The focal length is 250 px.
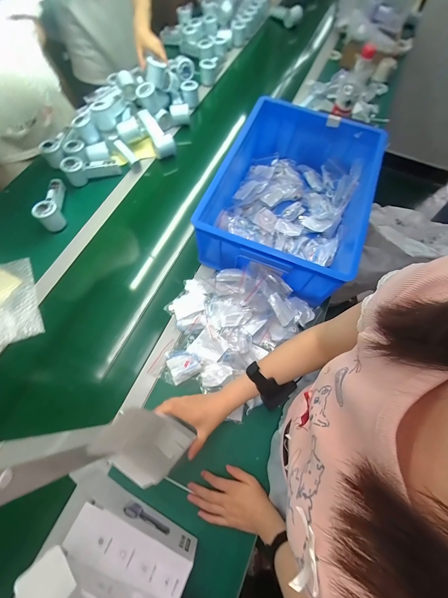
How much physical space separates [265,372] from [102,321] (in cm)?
77.1

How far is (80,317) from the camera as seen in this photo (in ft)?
3.02

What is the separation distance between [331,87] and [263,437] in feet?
4.17

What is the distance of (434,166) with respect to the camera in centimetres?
197.7

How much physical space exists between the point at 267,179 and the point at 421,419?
71.2 cm

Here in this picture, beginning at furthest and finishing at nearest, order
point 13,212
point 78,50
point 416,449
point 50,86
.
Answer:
point 78,50
point 13,212
point 50,86
point 416,449

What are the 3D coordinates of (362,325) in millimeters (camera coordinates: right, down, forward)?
(157, 30, 288)

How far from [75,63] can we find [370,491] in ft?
4.92

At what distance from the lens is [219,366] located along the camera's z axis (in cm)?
55.3

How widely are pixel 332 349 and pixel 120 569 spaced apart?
1.510ft

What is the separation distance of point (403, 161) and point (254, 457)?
2371 millimetres

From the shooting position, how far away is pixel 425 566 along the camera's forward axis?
11.3cm

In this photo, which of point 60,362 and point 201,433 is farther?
point 60,362

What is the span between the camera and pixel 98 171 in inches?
29.30

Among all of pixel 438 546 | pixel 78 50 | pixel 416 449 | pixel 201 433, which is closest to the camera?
pixel 438 546

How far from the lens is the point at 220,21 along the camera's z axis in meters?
1.04

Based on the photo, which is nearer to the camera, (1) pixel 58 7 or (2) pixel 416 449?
(2) pixel 416 449

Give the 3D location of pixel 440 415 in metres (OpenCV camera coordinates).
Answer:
(0.129, 0.069, 0.151)

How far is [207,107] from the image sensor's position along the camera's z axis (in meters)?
0.99

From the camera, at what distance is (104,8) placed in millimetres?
830

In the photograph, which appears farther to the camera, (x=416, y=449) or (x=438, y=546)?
(x=416, y=449)

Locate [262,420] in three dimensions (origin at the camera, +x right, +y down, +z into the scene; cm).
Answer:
(7.8, 24.9, 52.2)

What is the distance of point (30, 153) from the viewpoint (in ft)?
2.80
